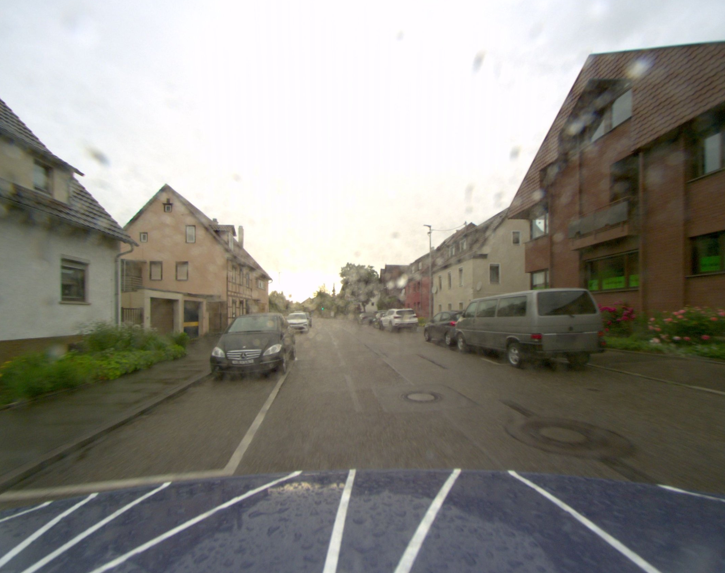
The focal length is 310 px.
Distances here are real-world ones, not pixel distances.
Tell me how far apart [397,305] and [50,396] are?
4410 centimetres

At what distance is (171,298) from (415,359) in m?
11.9

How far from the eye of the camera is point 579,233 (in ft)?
43.6

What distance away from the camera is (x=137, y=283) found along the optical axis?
21.6m

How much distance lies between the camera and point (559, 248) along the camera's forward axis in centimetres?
1470

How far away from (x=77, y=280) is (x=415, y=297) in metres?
33.3

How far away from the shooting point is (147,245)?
22.4 metres

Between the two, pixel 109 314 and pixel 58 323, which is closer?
pixel 58 323

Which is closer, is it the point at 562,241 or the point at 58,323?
the point at 58,323

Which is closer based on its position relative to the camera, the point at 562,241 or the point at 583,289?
the point at 583,289

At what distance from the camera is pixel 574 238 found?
43.2ft

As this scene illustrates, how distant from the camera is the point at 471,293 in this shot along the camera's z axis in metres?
23.2

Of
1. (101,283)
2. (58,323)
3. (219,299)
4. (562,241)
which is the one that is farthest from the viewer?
(219,299)

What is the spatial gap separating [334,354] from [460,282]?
54.2 ft

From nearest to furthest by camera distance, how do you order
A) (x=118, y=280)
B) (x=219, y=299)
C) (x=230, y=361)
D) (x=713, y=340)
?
1. (x=230, y=361)
2. (x=713, y=340)
3. (x=118, y=280)
4. (x=219, y=299)

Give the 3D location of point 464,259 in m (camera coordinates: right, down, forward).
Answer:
(7.77, -1.98, 24.24)

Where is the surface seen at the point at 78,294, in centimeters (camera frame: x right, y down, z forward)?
(-920, 28, 975)

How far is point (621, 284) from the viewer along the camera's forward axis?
38.7 ft

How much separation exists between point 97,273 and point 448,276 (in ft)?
79.6

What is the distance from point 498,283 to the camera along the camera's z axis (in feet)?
76.1

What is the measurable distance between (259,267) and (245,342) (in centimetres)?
2674

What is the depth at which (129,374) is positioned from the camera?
23.7 feet

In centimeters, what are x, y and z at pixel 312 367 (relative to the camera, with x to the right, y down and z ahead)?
(-152, 249, 916)
